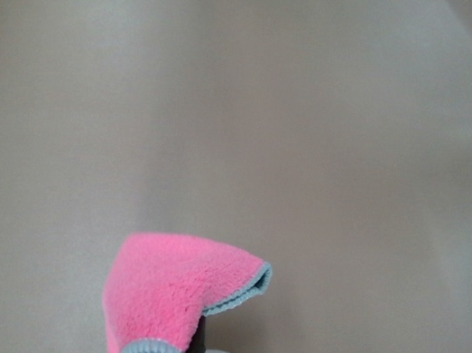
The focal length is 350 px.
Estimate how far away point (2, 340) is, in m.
0.38
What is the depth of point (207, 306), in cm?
14.9
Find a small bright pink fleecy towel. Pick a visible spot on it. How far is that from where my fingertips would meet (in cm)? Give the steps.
Where the fingertips would meet: pixel (186, 335), depth ≈ 16.4 cm
Small bright pink fleecy towel: pixel (168, 280), depth ≈ 15.4 cm
Ahead = object depth − fingertip depth = 15.4 − 16.4 = -1.0 cm
Right of the fingertips ≈ -0.7 cm
Down from the fingertips ≈ -2.9 cm
Distance = √(ahead² + right² + down²) = √((-1.0)² + (-0.7)² + (-2.9)²) = 3.1 cm
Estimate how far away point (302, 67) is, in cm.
56.7
